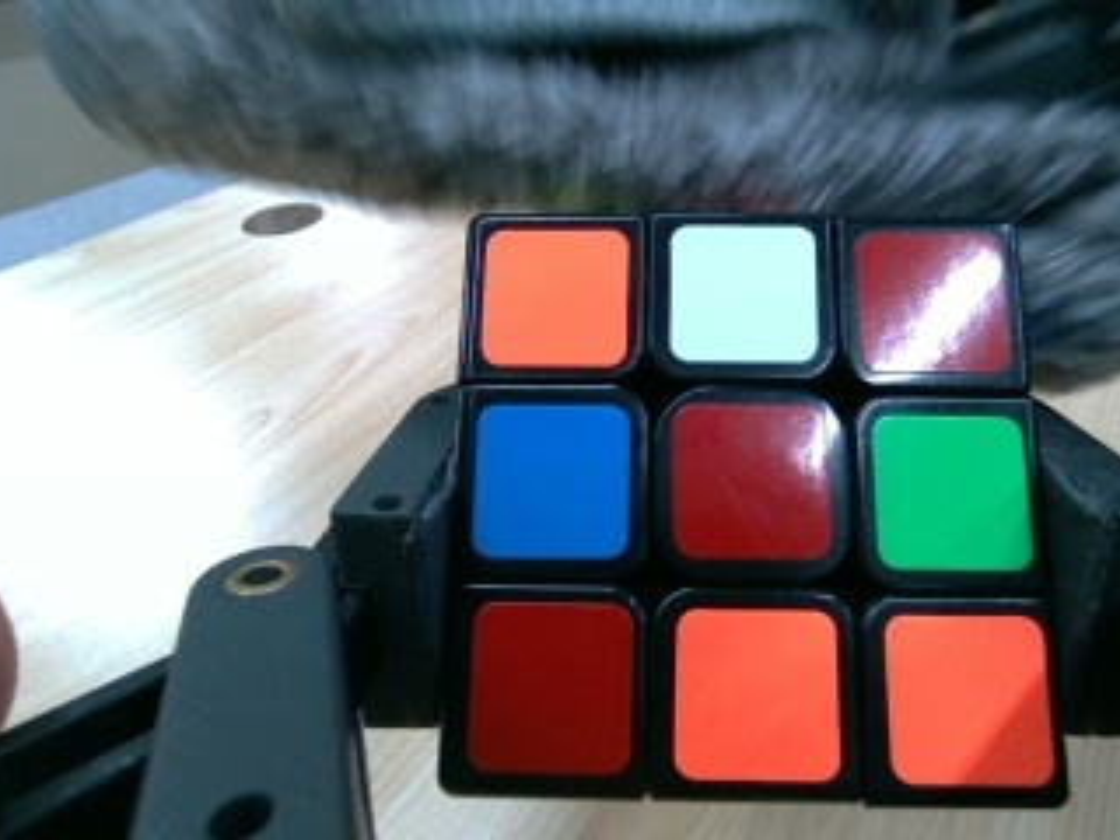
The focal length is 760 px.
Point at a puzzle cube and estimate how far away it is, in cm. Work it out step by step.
Pixel: (750, 509)
Endpoints: (753, 797), (766, 219)
Size in the image = √((766 − 753)² + (797 − 219)²) = 578 px
True size ≈ 6.1 cm
Distance = focal length × true size ÷ size in the image = 760 × 6.1 ÷ 578 = 8.0 cm
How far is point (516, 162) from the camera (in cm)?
10.9
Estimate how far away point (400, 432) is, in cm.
8.8
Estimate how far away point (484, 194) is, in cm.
11.3
